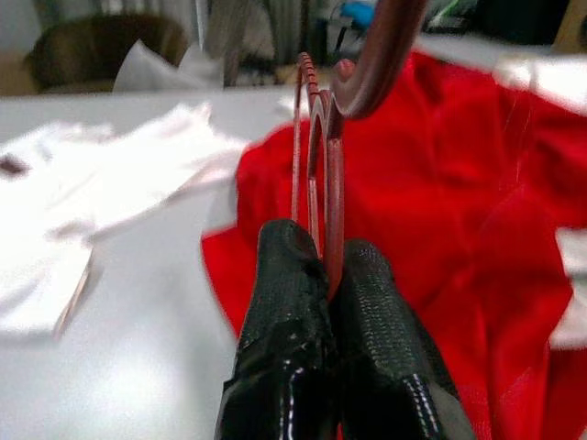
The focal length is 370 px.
Relative to the camera, the point at column 464, row 279 is deeper than the point at column 338, row 289 by 12.3 cm.
Measured from the camera, the point at column 177, row 308 is 24.3 cm away.
The point at column 118, row 392 has a depth from the camera of 19.4 cm.
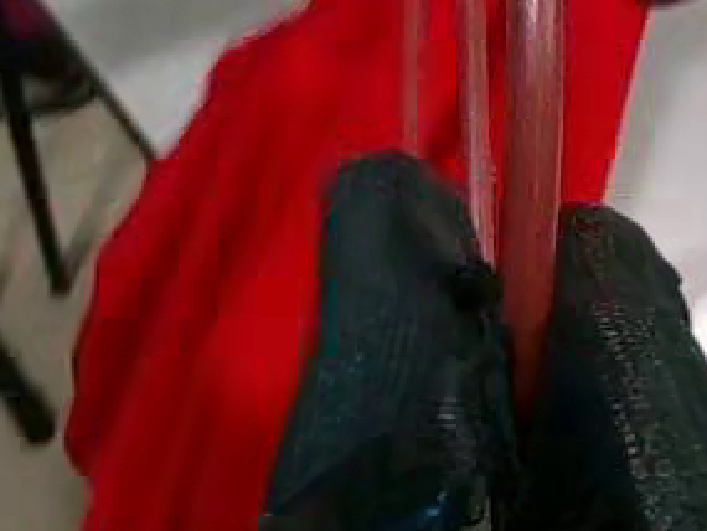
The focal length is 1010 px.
Relative to the camera, the point at column 130, row 266 is deeper than the point at column 395, row 356 by 29.0 cm.
Measured from the camera, the point at column 705, row 95 is 44.8 cm away.
The point at column 400, row 236 has a depth from the camera of 7.6 cm.
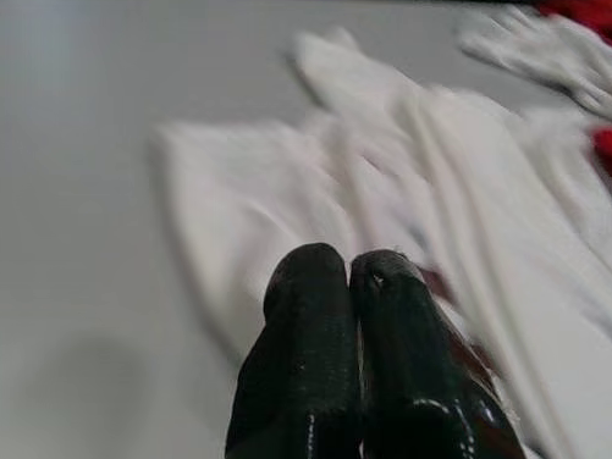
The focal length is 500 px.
Relative to the camera, the white shirt at column 403, row 222 is deeper than the point at column 302, row 380 by 17.9 cm.
Measured from the camera, the point at column 467, row 292 is 21.8 cm away.
The point at column 153, row 374 has a depth from the camera of 16.0 cm.
